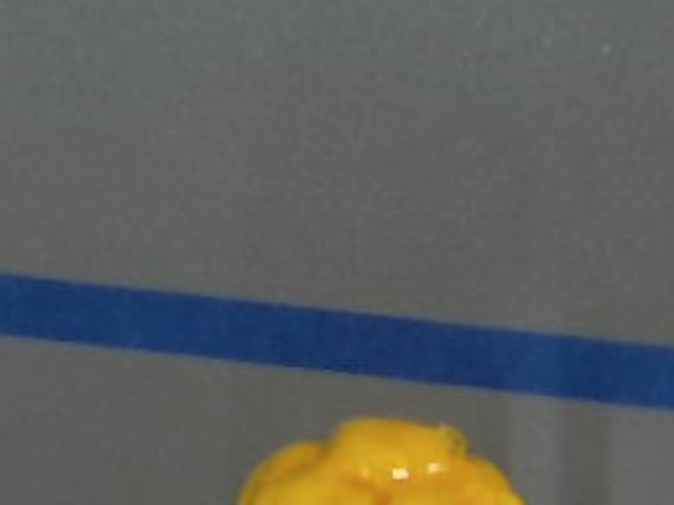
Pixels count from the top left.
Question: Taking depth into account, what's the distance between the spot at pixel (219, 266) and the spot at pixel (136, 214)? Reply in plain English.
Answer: Between the spot at pixel (219, 266) and the spot at pixel (136, 214), the distance is 1.6 centimetres.

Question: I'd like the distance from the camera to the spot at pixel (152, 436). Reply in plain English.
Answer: The spot at pixel (152, 436) has a depth from the camera of 19.4 centimetres.

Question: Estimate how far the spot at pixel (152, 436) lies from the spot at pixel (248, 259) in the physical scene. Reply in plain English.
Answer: The spot at pixel (248, 259) and the spot at pixel (152, 436) sit about 3.3 centimetres from each other.

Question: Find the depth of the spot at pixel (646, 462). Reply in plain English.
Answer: The spot at pixel (646, 462) has a depth from the camera of 19.9 centimetres.

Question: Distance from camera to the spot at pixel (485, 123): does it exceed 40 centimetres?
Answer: No

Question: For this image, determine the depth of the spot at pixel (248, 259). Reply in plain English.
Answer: Judging by eye, the spot at pixel (248, 259) is 19.1 centimetres from the camera.

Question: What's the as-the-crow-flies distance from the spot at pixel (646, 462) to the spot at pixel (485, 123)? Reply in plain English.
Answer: In the real scene, the spot at pixel (646, 462) and the spot at pixel (485, 123) are separated by 5.9 centimetres, point to point.

